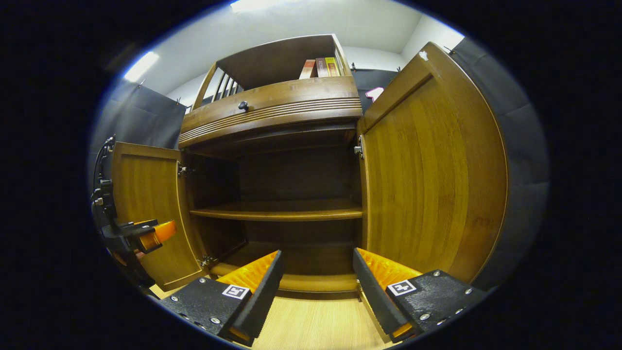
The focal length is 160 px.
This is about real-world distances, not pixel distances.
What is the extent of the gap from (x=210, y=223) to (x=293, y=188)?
439mm

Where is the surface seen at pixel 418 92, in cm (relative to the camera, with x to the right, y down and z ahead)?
(10.4, -9.6, 10.3)

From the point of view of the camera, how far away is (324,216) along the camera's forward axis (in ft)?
1.182

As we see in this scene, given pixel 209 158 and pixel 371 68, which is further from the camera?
pixel 371 68

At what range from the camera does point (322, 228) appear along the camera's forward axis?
2.497 ft

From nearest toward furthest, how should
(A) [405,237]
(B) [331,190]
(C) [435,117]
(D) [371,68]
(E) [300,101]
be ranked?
(C) [435,117] < (A) [405,237] < (E) [300,101] < (B) [331,190] < (D) [371,68]

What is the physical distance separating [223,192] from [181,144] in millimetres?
344

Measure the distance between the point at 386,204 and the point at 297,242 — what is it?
0.677 m

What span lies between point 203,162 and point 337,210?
55.6 cm

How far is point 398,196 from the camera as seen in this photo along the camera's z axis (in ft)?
0.601

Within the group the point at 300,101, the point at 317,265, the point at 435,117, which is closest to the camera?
the point at 435,117

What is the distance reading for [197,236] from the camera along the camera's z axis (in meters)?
0.424

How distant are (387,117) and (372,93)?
96.5 centimetres

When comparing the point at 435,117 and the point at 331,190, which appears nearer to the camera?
the point at 435,117

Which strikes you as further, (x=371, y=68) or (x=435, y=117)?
(x=371, y=68)

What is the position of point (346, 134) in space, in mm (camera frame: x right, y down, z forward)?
(102, -148, 438)

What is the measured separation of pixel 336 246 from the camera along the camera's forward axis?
0.744m

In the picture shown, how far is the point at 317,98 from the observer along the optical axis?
33.5cm

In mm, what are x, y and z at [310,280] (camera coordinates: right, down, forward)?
(-8, 420, 454)

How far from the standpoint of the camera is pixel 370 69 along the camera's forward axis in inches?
35.62

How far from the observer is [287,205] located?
53.0 cm

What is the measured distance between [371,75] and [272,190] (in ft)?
3.919

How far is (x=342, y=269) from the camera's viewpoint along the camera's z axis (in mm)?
511
